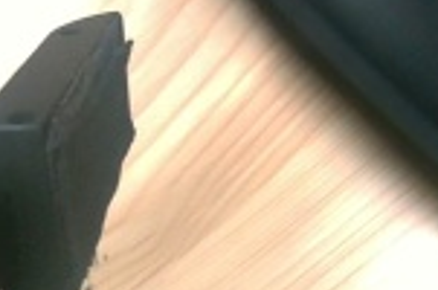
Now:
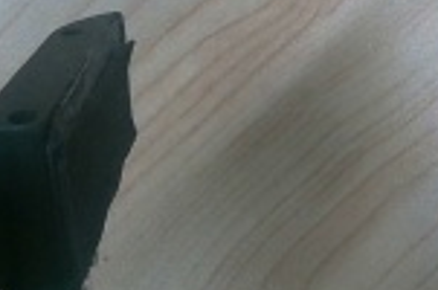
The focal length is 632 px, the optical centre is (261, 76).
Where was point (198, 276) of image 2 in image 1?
out of view
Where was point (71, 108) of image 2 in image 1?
on the gripper
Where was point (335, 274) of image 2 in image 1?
out of view
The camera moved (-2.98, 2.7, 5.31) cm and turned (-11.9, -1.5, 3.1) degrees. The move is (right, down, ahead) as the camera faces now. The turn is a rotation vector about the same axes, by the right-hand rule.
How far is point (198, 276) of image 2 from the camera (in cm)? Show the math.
Same point in image 1: out of view, so can't triangulate
Depth ≈ 13.8 cm
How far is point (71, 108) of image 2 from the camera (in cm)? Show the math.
Same point in image 1: it moves with the camera, so can't triangulate
Depth ≈ 7.9 cm
